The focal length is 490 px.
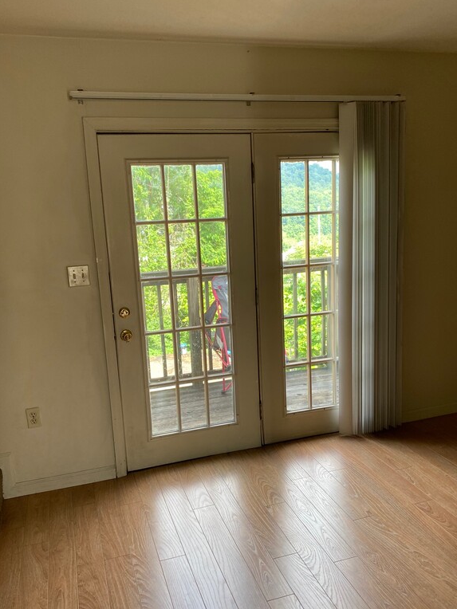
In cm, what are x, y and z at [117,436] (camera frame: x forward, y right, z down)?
(282, -65, 77)

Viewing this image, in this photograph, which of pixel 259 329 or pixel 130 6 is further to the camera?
pixel 259 329

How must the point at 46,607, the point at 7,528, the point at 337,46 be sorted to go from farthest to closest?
the point at 337,46 → the point at 7,528 → the point at 46,607

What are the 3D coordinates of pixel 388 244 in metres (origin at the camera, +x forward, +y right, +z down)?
(3.09, 1.02, -0.38)

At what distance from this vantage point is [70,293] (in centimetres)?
266

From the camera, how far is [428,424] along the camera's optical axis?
3386 mm

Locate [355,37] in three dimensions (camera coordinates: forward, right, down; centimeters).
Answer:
(278, 71, -150)

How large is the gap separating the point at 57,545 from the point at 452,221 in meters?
3.09

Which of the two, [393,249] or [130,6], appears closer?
[130,6]

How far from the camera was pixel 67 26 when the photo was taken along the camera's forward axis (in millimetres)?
2385

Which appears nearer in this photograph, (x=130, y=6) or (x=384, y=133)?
(x=130, y=6)

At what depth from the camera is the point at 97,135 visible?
259 cm

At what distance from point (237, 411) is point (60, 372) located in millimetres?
1092

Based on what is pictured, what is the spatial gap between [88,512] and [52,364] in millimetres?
811

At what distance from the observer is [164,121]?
106 inches

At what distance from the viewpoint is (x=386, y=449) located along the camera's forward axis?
3.03 meters

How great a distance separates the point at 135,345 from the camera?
9.22ft

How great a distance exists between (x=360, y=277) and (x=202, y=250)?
1.01 m

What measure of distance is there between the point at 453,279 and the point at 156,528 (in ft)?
8.35

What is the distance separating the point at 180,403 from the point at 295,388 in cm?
78

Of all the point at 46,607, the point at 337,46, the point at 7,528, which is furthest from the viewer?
the point at 337,46

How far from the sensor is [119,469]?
2845mm

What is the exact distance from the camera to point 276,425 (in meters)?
3.15
